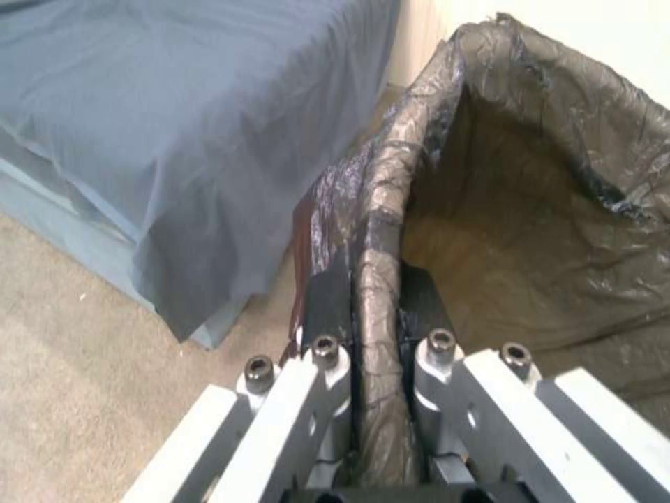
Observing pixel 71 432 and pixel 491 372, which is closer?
pixel 491 372

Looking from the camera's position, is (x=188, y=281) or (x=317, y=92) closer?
(x=188, y=281)

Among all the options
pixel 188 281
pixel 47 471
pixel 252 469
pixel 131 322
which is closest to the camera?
pixel 252 469

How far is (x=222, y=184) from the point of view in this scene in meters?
0.360

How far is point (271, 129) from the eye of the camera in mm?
412

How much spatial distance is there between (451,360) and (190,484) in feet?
0.228

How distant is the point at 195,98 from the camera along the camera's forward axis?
0.362 m

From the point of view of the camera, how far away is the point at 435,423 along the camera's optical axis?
98mm

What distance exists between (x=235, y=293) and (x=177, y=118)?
17.3cm

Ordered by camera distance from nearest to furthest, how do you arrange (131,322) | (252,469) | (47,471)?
(252,469) → (47,471) → (131,322)

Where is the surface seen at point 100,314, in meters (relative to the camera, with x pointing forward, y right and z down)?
(0.567, -0.390, 0.071)

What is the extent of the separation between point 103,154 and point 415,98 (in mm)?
309

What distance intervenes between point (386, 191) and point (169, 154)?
26.5 cm

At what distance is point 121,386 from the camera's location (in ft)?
1.672

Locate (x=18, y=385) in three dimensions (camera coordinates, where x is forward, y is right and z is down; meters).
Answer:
(0.491, -0.455, 0.139)

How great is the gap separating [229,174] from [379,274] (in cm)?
29.1

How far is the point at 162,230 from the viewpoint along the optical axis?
32.4cm

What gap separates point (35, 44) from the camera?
1.374ft

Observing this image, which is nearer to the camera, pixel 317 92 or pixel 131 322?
pixel 317 92

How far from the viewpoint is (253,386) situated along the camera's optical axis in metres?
0.093

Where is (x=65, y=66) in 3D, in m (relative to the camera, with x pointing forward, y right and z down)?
(0.392, -0.311, -0.166)

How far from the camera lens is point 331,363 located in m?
0.097
